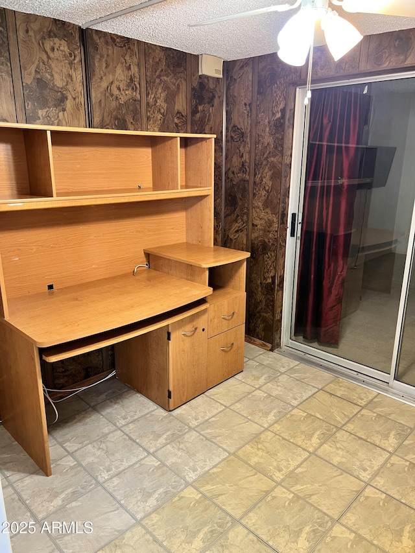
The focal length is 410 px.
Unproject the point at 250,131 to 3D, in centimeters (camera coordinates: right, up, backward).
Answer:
(34, 116, -329)

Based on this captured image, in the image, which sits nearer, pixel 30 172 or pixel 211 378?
pixel 30 172

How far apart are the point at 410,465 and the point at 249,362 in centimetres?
141

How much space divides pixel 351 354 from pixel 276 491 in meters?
1.52

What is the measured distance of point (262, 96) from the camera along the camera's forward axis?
317 cm

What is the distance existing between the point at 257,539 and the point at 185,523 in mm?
330

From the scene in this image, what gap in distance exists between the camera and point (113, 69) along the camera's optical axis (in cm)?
270

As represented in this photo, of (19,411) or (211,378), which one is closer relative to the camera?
(19,411)

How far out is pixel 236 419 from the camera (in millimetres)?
2631

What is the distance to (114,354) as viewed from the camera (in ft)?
10.2

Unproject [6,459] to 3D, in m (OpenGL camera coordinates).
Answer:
(-1.11, -1.01, -2.28)

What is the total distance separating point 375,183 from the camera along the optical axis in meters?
2.86

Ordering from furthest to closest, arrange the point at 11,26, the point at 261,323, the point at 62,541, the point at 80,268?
the point at 261,323, the point at 80,268, the point at 11,26, the point at 62,541

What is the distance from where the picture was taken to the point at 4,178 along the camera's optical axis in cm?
226

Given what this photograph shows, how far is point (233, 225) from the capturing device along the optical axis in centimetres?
357

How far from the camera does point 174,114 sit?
317 centimetres

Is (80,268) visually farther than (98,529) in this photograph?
Yes

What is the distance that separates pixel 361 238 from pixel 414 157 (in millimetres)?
650

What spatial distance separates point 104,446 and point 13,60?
2216 millimetres

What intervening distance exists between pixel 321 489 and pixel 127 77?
9.04 ft

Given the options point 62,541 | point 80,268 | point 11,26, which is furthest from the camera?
point 80,268

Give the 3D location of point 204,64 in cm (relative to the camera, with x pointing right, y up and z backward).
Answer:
(-2, 163, -317)

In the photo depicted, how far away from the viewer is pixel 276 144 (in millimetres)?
3158
